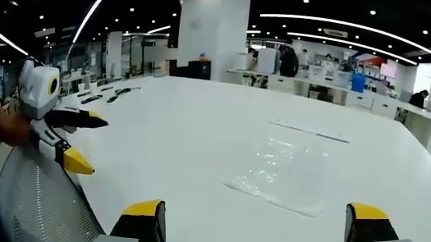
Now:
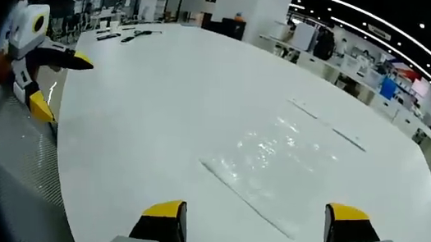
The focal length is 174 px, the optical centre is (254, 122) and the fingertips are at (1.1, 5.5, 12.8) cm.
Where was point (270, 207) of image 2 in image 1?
[293, 202]
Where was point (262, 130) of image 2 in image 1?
[260, 150]
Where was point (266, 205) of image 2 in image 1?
[289, 201]
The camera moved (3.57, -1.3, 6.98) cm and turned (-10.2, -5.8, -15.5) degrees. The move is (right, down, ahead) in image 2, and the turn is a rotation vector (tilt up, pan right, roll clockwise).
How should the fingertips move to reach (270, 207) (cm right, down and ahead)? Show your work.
In image 1: (293, 202)
Lens distortion: significant, but it mostly cancels in the depth
With the camera's turn undone = (293, 202) rotated by (10.2, 5.8, 15.5) degrees = (291, 178)
Parallax in y = 178 - 207 = -29 px
Pixels from centre = 178 - 122 = 56 px
Depth = (focal length × move down - pixels from centre × move ahead) / parallax = (174 × (-1.3) - 56 × 6.98) / (-29) = (-226.2 - 390.88) / (-29) = -617.08 / (-29) = 21.3 cm
Right of the camera ≈ 2.1 cm
Down from the camera ≈ 11.5 cm
From the fingertips = (right, down, depth) - fingertips = (2.1, 11.5, 21.3) - (1.1, 5.5, 12.8) = (1.0, 6.0, 8.5) cm
Between the fingers? no
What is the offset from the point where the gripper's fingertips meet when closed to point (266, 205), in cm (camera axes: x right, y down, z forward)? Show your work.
In image 1: (289, 201)
Lens distortion: too large to triangulate
Estimated depth ≈ 21.7 cm
Right of the camera ≈ 1.7 cm
Down from the camera ≈ 11.3 cm
From the fingertips = (right, down, depth) - fingertips = (1.7, 11.3, 21.7) - (1.1, 5.5, 12.8) = (0.6, 5.8, 8.9) cm
Between the fingers? no
